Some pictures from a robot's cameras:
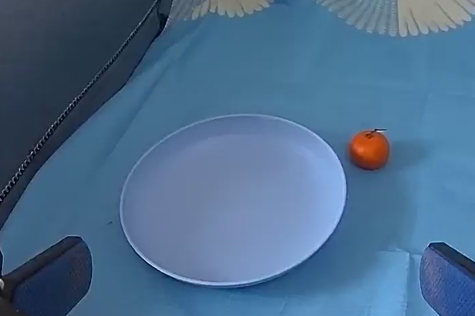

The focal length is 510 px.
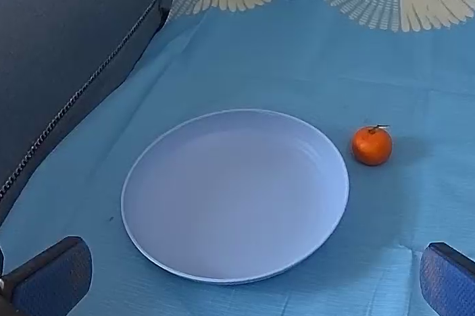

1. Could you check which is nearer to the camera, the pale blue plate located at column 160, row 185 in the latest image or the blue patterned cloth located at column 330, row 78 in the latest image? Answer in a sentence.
The pale blue plate is the nearer one.
